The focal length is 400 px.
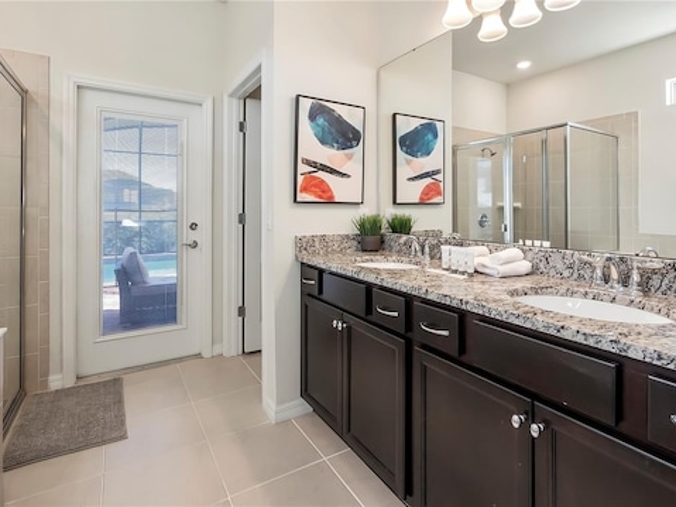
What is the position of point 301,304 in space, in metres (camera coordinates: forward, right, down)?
(2.23, -0.20, 0.28)

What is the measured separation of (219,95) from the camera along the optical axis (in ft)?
10.3

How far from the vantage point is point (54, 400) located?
8.15ft

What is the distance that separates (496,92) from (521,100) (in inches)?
6.0

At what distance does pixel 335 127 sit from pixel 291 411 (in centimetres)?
162

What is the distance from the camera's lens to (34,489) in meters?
1.71

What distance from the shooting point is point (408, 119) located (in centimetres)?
235

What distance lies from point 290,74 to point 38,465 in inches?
87.2

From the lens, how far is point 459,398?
119 centimetres

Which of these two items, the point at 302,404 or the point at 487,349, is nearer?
the point at 487,349

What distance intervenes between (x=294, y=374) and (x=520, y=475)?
1.46 metres

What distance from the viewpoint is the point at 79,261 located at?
277cm

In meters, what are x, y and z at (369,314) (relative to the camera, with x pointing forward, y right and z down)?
(1.62, 0.13, 0.25)

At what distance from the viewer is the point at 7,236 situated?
2360 millimetres

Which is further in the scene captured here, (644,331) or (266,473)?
(266,473)

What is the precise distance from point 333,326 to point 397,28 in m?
1.80

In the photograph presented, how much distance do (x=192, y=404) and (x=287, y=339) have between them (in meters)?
0.73

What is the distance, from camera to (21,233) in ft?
8.23

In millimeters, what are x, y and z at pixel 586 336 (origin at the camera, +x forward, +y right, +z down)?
(816, 522, 174)

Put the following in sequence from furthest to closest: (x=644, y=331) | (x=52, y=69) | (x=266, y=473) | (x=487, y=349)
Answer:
(x=52, y=69) → (x=266, y=473) → (x=487, y=349) → (x=644, y=331)

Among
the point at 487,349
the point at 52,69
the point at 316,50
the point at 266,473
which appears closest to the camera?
the point at 487,349

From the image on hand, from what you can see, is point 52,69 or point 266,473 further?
point 52,69

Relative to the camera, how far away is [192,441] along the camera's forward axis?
2.04 meters
